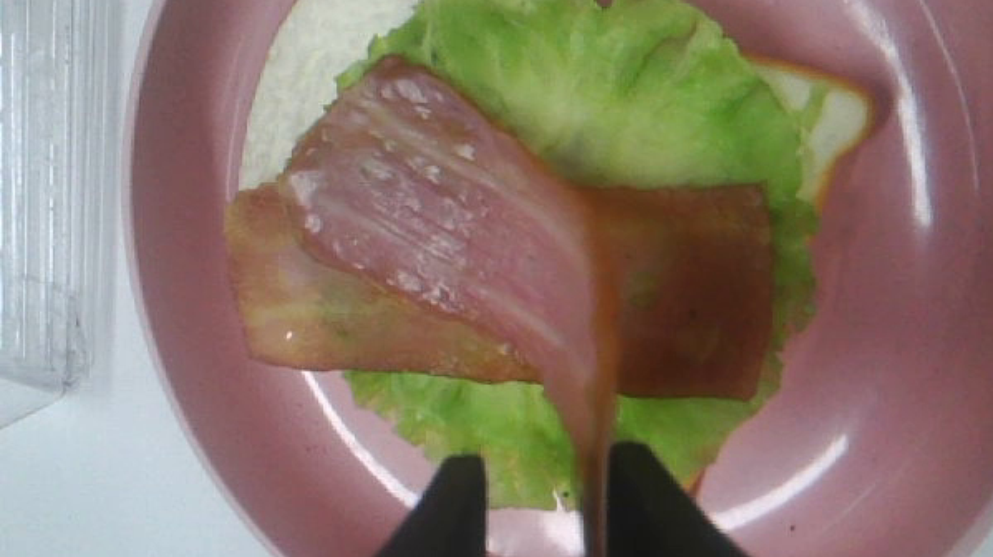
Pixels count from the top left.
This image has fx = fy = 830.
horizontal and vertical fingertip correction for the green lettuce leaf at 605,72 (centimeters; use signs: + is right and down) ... (1.6, -5.5)
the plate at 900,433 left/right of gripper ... right
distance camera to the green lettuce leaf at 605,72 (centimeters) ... 16.1
